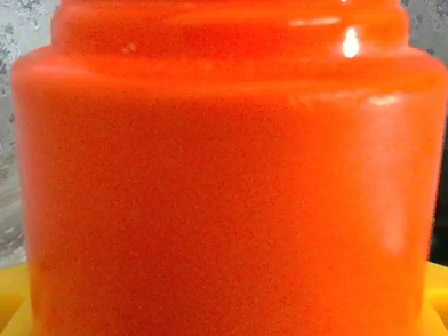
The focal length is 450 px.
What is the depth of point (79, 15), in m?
0.054
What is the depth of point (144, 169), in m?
0.047
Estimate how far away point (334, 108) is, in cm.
4.5
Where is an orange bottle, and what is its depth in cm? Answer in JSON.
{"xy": [231, 147], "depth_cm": 4.5}
